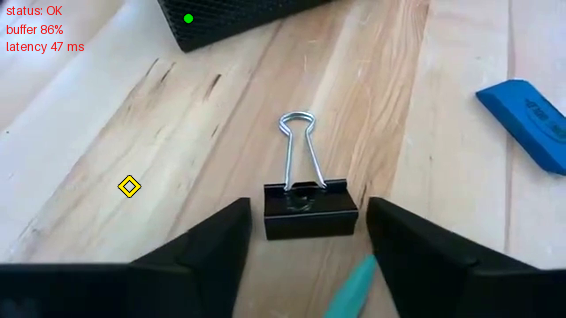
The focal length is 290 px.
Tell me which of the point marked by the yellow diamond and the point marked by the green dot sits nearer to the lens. The point marked by the yellow diamond.
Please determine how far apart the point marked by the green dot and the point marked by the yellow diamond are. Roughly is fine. 4 inches.
